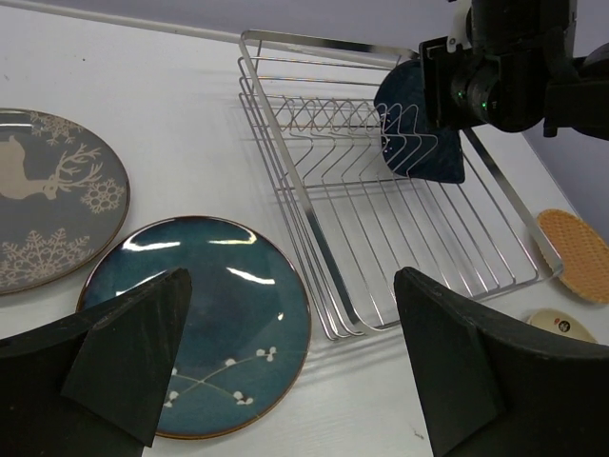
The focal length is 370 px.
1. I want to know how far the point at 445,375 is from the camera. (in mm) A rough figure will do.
Somewhere near 100 millimeters.
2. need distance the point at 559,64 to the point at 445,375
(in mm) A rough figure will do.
I'd say 288 millimeters.
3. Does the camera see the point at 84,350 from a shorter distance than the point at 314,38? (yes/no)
Yes.
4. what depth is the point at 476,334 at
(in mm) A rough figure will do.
It's 82 millimeters away.
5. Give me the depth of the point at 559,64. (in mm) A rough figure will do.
It's 278 millimeters away.
